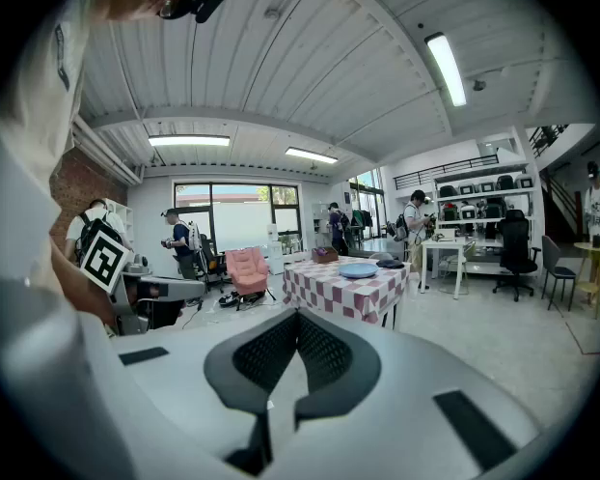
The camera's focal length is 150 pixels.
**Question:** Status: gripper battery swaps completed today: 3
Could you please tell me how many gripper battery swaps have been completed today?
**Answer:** There have been 3 gripper battery swaps completed today.

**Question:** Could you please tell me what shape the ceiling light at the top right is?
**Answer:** It is a long, narrow rectangle.

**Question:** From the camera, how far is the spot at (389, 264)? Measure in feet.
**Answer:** approx. 2.9 ft

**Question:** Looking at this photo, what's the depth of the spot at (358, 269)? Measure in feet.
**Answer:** approx. 3.0 ft

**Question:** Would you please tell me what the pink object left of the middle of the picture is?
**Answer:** It is a pink armchair.

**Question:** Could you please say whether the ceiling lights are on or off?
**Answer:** The ceiling lights are on.

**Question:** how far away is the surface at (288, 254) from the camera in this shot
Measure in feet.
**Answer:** approx. 14.5 ft

